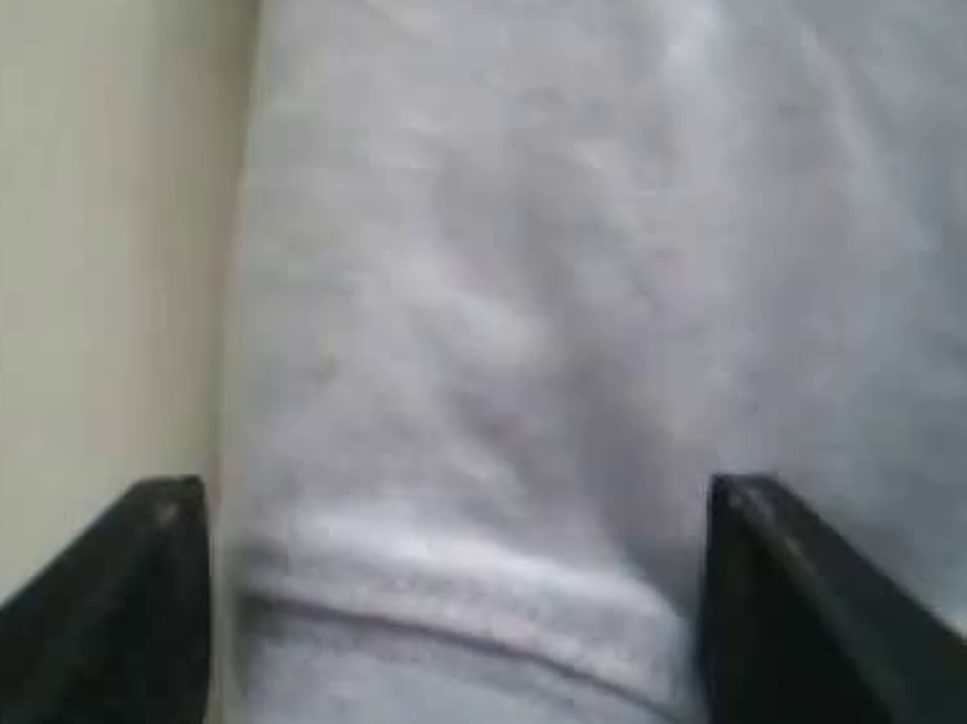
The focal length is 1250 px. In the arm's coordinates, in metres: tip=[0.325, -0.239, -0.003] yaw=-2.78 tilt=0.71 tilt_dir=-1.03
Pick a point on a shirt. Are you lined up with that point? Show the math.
Shirt: at (480, 608)
Going straight down, the gripper lands at: (464, 568)
Error right in the picture ≈ 0.002 m
Error up in the picture ≈ -0.004 m
Picture right, in the arm's axes = (cos(yaw), sin(yaw)) = (cos(-2.78), sin(-2.78)) = (-0.935, -0.354)
Picture up, in the arm's axes = (-sin(yaw), cos(yaw)) = (0.354, -0.935)
Move = error right × picture right + error up × picture up = 0.002 × (-0.935, -0.354) + (-0.004) × (0.354, -0.935) = (-0.003, 0.003) m
Target = tip + move = (0.325, -0.239) + (-0.003, 0.003) = (0.322, -0.236) m
Length of the move = √((-0.003)² + 0.003²) = 0.004 m
Lined up (within 0.02 m)? 0.004 < 0.02, so yes
